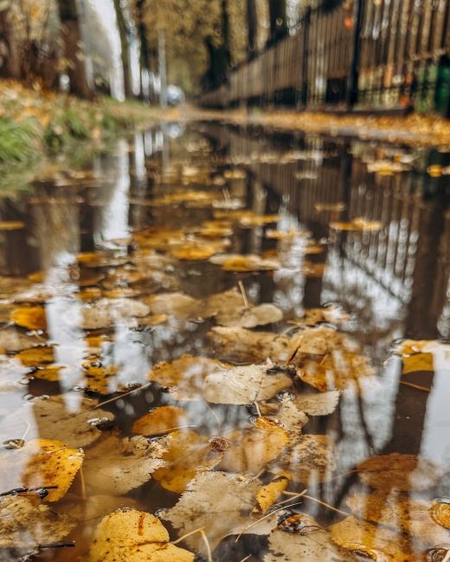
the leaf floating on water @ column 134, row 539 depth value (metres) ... 0.390
